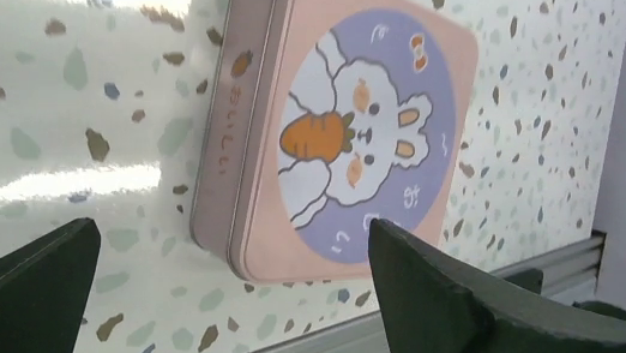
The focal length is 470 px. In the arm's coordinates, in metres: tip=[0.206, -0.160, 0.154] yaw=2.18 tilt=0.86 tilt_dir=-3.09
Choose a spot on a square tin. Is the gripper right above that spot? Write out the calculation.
Square tin: pixel (341, 96)
Spot straight below the gripper: (109, 163)
Error right in the image ≈ 0.117 m
Error up in the image ≈ 0.038 m
Image right, in the arm's axes = (cos(yaw), sin(yaw)) = (cos(2.18), sin(2.18)) = (-0.572, 0.820)
Image up, in the arm's axes = (-sin(yaw), cos(yaw)) = (-0.820, -0.572)
Move = error right * image right + error up * image up = 0.117 * (-0.572, 0.820) + 0.038 * (-0.820, -0.572) = (-0.098, 0.074) m
Target = tip + move = (0.206, -0.160) + (-0.098, 0.074) = (0.108, -0.086) m
Length of the move = sqrt((-0.098)^2 + 0.074^2) = 0.123 m
Lined up (within 0.02 m)? 0.123 >= 0.02, so no
